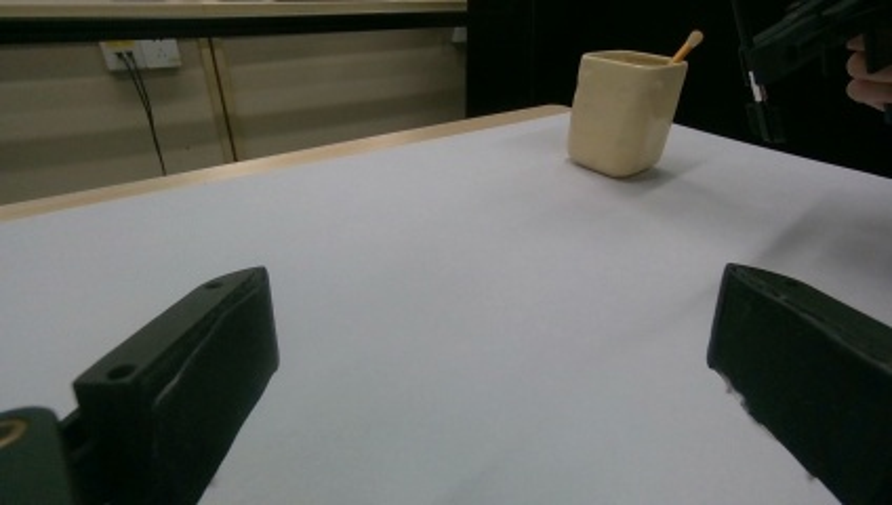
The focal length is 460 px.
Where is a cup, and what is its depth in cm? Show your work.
Location: (630, 83)
Opposite edges: (575, 100), (669, 124)
Size in pixels = √((669 - 575)² + (124 - 100)²) = 97 px
True size ≈ 9.5 cm
Distance = focal length · true size / size in pixels = 460 · 9.5 / 97 = 45.1 cm
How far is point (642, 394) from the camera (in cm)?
23.0
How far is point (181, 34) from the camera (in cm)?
93.3
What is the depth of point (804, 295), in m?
0.076
